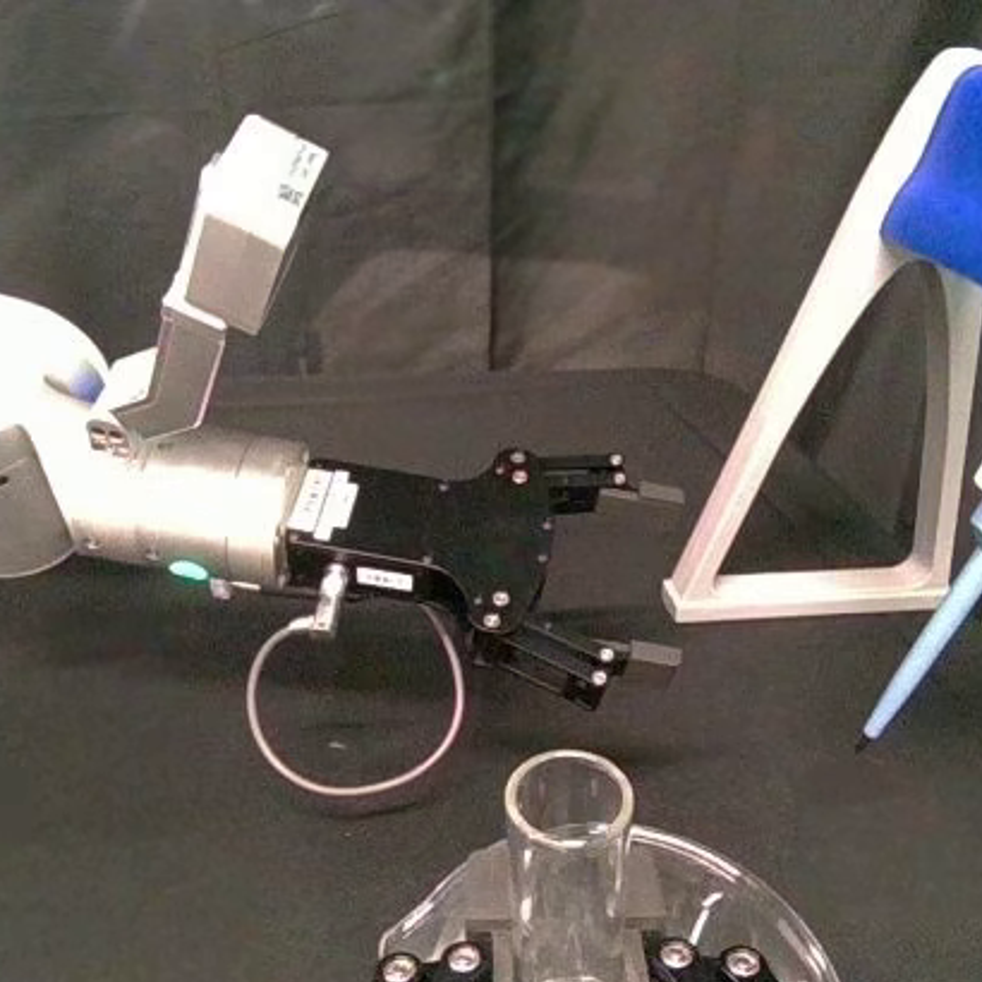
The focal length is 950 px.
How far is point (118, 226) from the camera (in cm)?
67.8
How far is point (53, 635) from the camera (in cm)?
46.6
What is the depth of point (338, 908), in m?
0.346
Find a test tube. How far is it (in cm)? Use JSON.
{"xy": [568, 796], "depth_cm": 14.4}
